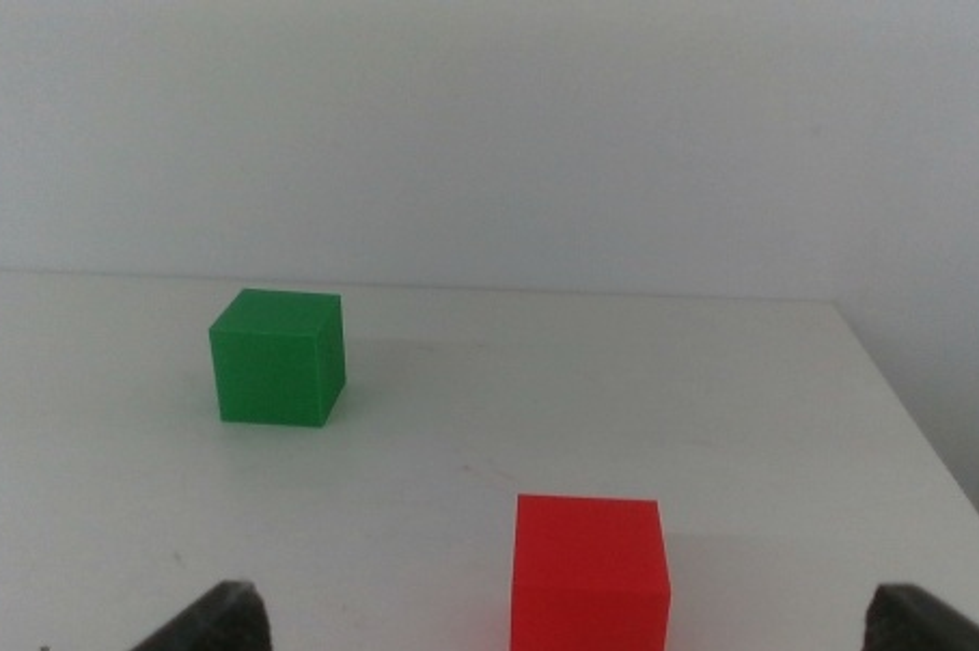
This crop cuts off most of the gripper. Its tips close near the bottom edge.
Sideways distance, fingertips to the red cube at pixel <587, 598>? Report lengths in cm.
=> 1.4 centimeters right
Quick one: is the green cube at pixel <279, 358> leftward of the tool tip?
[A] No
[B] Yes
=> [B]
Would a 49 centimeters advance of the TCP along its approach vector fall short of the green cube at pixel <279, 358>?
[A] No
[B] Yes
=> [A]
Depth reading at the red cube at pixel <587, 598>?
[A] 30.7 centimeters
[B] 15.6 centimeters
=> [A]
